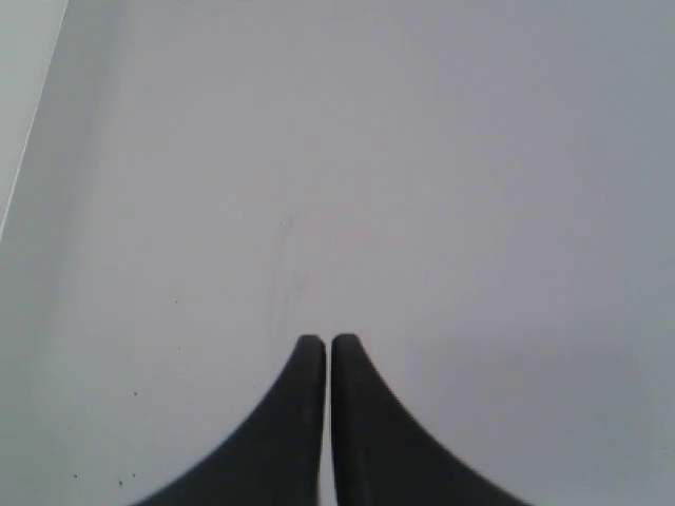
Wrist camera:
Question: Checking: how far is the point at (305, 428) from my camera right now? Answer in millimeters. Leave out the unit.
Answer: 78

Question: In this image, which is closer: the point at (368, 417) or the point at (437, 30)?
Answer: point at (368, 417)

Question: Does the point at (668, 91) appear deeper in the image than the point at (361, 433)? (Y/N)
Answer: Y.

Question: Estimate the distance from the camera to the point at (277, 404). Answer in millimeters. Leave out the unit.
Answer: 83

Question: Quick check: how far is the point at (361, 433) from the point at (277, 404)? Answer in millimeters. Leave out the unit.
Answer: 15

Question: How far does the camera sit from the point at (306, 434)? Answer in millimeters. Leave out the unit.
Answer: 76

